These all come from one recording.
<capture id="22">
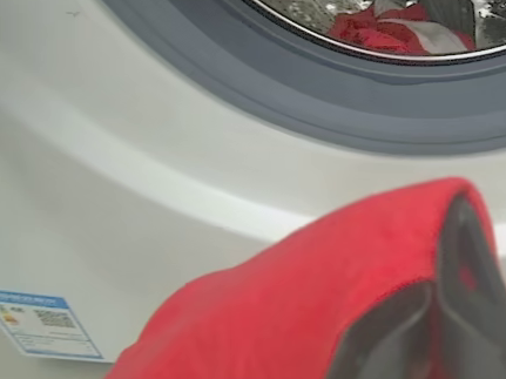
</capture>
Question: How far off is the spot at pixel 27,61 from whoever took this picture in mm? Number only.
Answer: 362

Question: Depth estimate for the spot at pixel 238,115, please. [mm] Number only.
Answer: 356

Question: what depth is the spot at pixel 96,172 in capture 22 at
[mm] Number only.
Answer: 388

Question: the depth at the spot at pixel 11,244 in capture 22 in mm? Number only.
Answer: 466

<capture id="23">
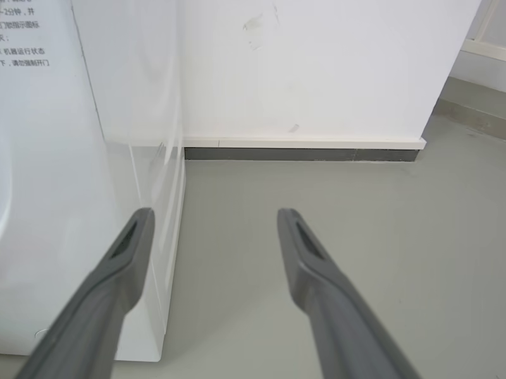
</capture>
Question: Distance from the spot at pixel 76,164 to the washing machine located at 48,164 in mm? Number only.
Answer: 21

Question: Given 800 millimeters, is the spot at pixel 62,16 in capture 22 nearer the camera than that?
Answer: yes

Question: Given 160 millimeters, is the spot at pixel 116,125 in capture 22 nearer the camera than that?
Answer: no

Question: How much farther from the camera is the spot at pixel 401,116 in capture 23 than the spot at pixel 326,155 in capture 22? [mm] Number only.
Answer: 532

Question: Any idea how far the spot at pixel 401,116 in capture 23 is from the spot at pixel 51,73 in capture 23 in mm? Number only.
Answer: 894

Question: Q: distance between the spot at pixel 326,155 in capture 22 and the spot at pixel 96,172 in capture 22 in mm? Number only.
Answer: 134

